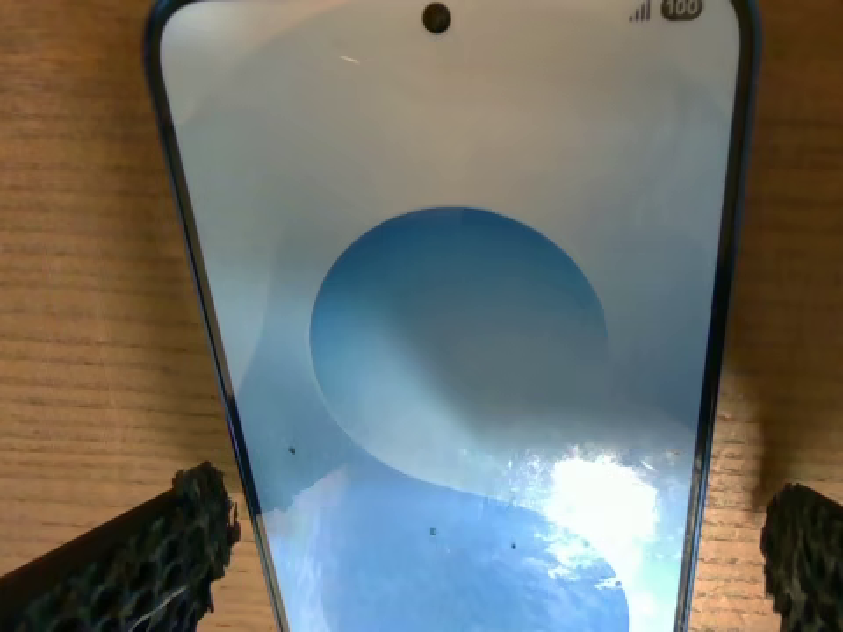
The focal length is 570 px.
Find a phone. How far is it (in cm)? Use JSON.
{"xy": [453, 164], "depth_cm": 7.3}
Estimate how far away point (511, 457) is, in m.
0.089
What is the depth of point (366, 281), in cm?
7.9
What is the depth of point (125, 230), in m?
0.087
